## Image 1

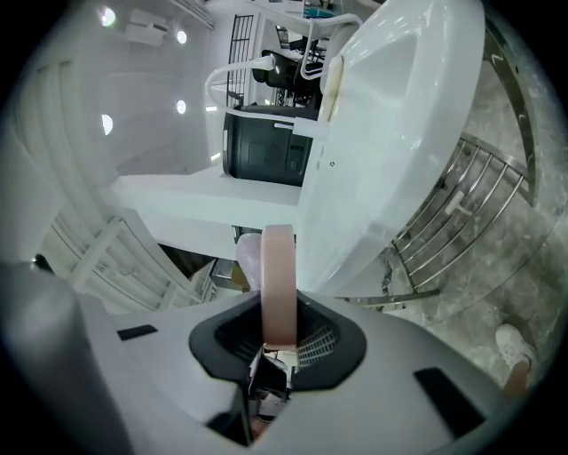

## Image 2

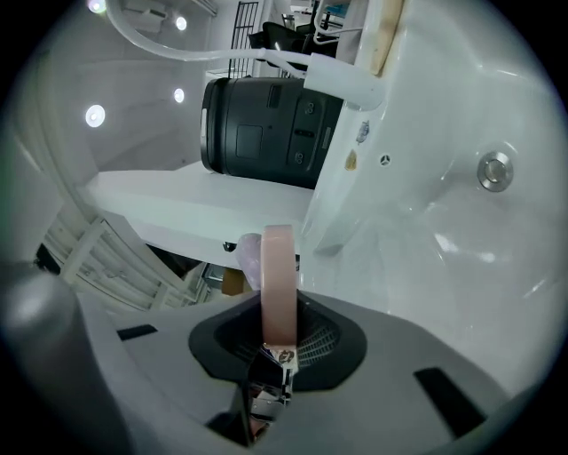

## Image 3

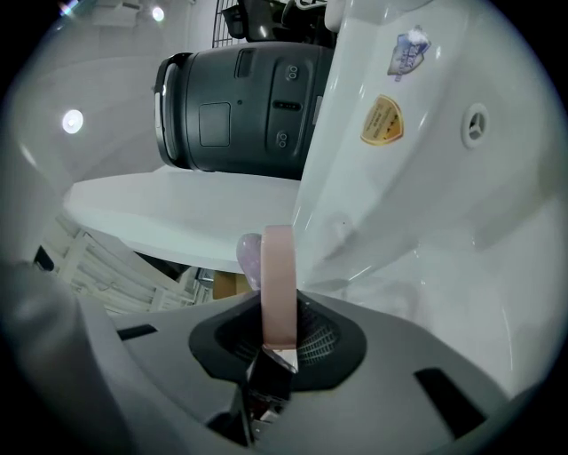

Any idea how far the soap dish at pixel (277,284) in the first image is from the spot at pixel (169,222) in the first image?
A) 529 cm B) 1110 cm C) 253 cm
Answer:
C) 253 cm
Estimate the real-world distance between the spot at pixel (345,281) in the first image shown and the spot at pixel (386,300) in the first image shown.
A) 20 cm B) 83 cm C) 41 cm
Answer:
C) 41 cm
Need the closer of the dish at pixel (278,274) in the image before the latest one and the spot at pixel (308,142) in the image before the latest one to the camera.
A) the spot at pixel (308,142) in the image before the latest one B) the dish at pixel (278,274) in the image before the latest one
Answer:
B) the dish at pixel (278,274) in the image before the latest one
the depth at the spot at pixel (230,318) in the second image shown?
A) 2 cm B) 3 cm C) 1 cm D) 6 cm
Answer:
D) 6 cm
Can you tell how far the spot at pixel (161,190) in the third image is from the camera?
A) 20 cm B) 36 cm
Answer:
B) 36 cm
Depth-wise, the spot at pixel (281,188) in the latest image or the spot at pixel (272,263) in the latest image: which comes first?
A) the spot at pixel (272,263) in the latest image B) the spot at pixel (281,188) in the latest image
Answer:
A) the spot at pixel (272,263) in the latest image
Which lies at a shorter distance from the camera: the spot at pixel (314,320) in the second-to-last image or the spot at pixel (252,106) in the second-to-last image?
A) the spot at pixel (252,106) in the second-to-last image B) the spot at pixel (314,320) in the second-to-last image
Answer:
B) the spot at pixel (314,320) in the second-to-last image
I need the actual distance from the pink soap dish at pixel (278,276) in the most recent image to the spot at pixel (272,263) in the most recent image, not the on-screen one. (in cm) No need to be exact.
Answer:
1 cm
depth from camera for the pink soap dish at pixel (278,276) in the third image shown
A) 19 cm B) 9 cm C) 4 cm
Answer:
B) 9 cm
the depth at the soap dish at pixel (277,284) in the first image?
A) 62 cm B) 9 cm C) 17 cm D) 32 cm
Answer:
B) 9 cm
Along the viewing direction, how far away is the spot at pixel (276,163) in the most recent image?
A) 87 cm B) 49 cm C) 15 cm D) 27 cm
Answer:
B) 49 cm
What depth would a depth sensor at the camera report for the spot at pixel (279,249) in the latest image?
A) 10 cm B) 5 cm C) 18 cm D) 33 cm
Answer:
A) 10 cm
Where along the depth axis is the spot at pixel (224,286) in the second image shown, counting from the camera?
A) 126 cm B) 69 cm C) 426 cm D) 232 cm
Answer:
A) 126 cm
